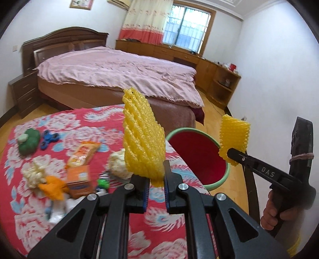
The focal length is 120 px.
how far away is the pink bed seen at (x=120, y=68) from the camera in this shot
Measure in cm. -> Somewhere near 110.4 cm.
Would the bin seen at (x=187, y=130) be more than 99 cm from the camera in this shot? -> nope
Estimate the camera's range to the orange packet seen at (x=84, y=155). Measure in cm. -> I'd estimate 22.8 cm.
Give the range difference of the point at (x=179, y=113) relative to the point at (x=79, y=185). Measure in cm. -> By about 63.0 cm.
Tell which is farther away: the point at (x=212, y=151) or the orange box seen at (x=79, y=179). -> the point at (x=212, y=151)
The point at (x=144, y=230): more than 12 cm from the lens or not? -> yep
